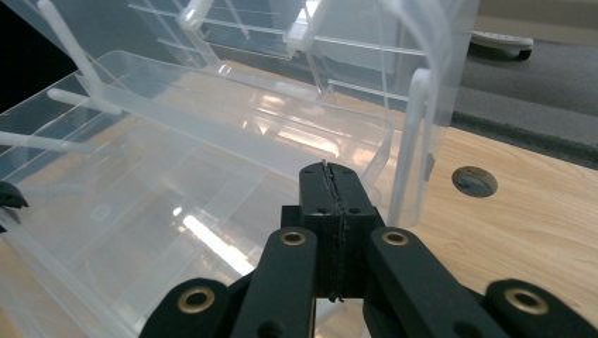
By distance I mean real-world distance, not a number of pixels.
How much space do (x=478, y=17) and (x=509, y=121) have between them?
43.5cm

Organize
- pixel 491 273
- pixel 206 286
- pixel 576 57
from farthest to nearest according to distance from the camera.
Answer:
pixel 576 57 > pixel 491 273 > pixel 206 286

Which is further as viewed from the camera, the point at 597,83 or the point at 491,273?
the point at 597,83

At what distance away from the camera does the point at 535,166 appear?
0.368 m

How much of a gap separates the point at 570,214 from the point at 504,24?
3.544 ft

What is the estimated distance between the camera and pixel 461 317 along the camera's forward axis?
1.96 inches

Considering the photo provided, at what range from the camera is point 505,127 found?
1.229 meters

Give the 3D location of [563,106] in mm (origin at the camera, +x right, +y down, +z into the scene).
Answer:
(1104, -264, 1261)

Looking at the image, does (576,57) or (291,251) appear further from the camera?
(576,57)

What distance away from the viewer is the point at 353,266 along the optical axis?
3.33 inches

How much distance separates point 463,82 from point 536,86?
0.301 metres

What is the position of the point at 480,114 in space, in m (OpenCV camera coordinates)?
(0.779, -0.235, 1.297)

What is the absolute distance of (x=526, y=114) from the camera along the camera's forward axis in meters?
1.259

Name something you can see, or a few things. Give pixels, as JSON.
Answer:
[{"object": "clear inner tray", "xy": [212, 141]}]

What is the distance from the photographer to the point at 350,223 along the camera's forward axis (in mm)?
82

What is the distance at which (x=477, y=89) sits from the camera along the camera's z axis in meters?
1.410

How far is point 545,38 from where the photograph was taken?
1075 mm

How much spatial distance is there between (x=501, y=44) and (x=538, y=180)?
152.4 cm
